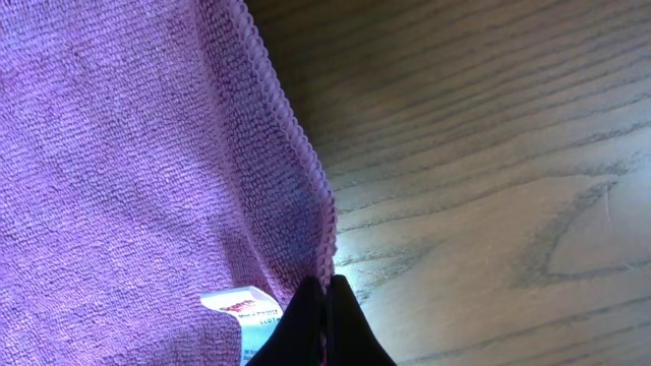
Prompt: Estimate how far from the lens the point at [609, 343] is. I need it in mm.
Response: 170 mm

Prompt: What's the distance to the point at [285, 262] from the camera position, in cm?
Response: 12.0 cm

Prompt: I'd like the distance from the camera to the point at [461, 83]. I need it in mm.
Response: 123 mm

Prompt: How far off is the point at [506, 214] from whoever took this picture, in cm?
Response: 14.2 cm

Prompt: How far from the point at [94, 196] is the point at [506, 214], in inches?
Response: 6.4 in

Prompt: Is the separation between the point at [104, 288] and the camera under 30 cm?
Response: yes

